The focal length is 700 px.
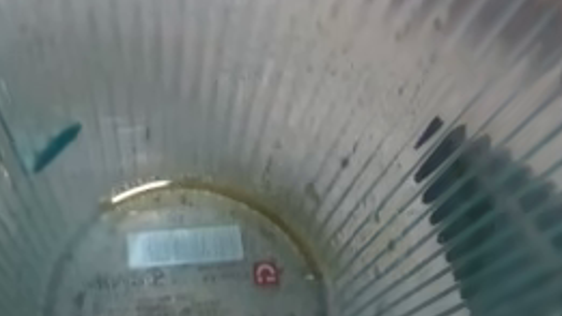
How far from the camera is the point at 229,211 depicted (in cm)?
16.1

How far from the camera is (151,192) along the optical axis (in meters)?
0.16

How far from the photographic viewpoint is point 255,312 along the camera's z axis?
151 millimetres

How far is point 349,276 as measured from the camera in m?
0.14

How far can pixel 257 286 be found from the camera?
154 millimetres

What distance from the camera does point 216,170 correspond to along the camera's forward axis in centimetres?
15.8

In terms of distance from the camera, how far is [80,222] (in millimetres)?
149

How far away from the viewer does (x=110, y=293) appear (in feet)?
0.48

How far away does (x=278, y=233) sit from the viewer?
16.0 centimetres
